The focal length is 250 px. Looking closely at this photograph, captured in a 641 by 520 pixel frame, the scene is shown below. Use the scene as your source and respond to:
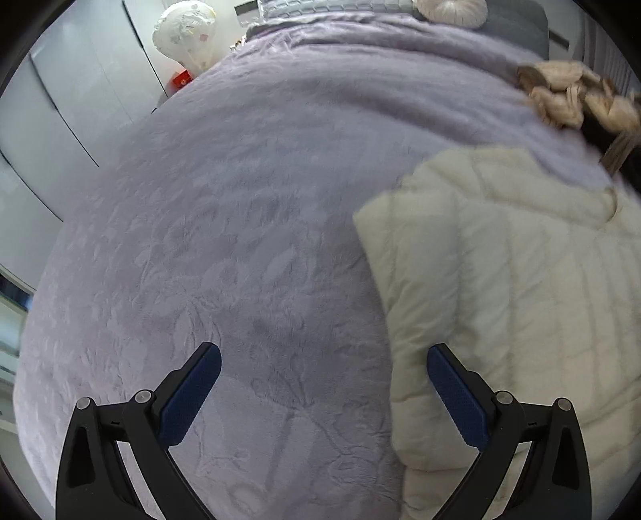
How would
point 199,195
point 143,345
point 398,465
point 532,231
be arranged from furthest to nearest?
point 199,195 > point 143,345 > point 532,231 > point 398,465

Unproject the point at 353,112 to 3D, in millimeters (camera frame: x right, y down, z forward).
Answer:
(40, -212, 274)

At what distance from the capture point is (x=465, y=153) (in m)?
0.17

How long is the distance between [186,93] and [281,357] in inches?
31.60

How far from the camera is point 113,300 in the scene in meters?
0.19

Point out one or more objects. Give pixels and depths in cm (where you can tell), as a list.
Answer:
- white bag (184, 31)
- cream quilted puffer jacket (509, 288): 11.4 cm
- lilac bedspread (240, 223): 20.2 cm

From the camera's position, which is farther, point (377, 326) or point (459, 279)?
point (377, 326)

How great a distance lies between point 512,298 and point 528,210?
0.09 meters

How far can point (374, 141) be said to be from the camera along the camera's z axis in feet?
0.77

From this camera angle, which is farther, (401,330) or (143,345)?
(143,345)

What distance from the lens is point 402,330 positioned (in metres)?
0.12

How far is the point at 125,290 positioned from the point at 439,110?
42.0cm

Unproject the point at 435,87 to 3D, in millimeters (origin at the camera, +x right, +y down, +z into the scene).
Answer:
(200, -328, 310)

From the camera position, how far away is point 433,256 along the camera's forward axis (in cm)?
12.6

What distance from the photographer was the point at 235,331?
156 millimetres

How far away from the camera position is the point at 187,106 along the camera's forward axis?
0.43 meters

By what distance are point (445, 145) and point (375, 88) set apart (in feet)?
0.48

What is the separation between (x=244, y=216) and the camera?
20.5 centimetres
